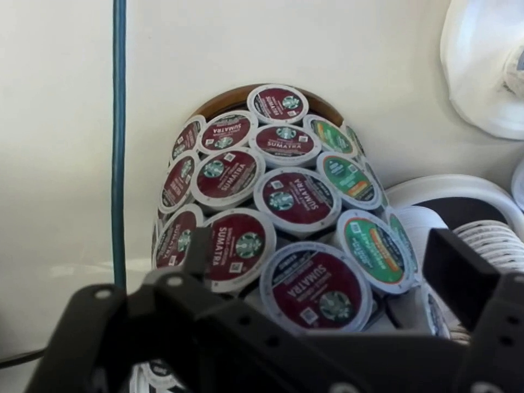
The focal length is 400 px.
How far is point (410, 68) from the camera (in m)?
0.37
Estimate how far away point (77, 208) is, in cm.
45.1
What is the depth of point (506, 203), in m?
0.43
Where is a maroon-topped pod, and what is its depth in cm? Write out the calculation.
Pixel: (319, 286)
Endpoints: (259, 289), (369, 285)
Apparent size = √((369 − 259)² + (289 − 285)²) = 110 px
Actual size ≈ 5.1 cm
Distance = focal length × actual size / apparent size = 400 × 5.1 / 110 = 18.5 cm
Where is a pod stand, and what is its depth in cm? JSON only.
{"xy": [224, 99], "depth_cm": 36.2}
